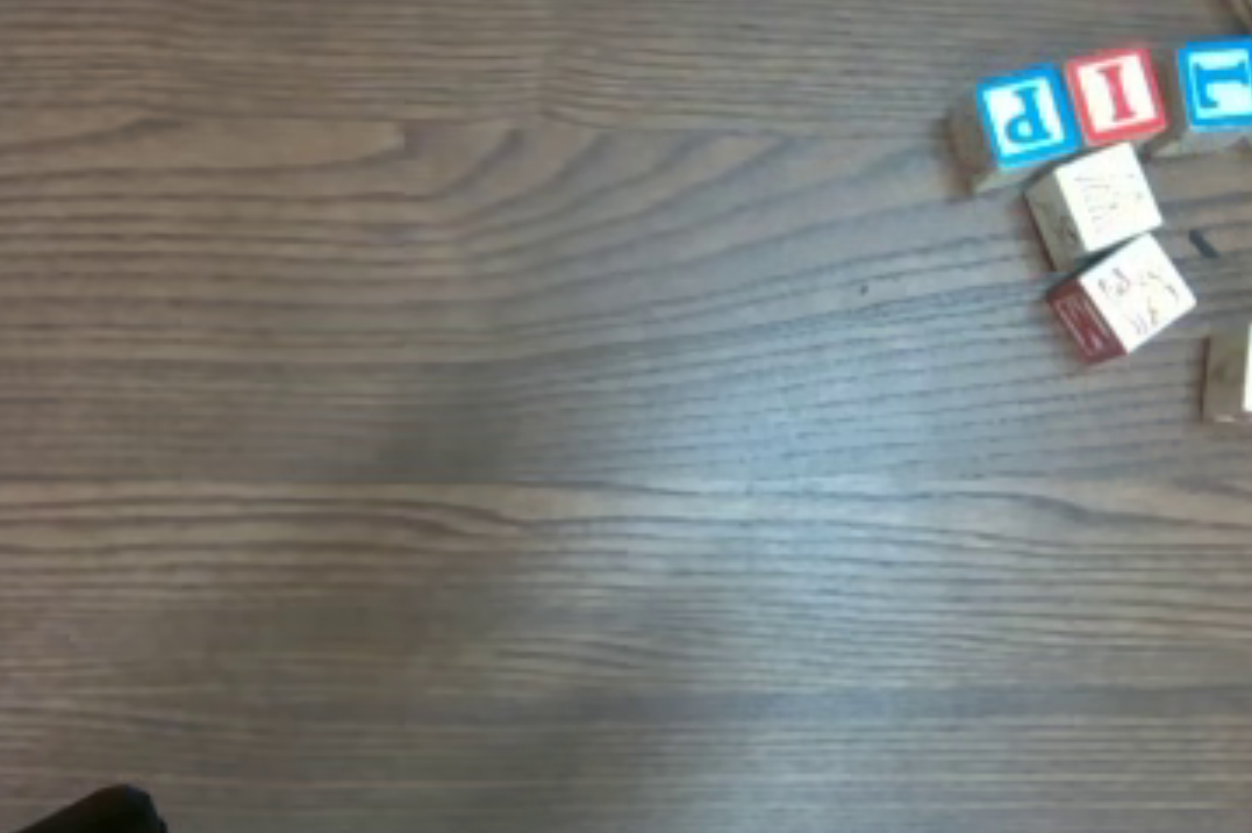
How wide is the pale wooden block located at column 1093, row 203 from the gripper's point of view? 3.6 cm.
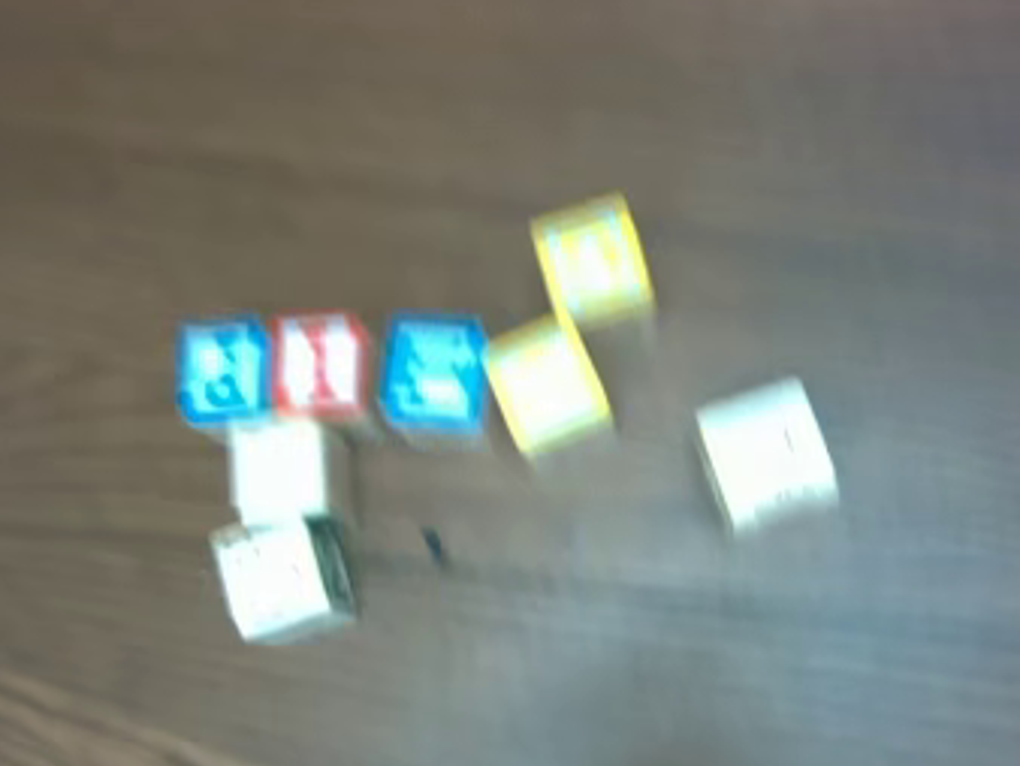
How wide is the red-sided cube located at column 324, row 348 from the gripper's point of view? 3.0 cm.
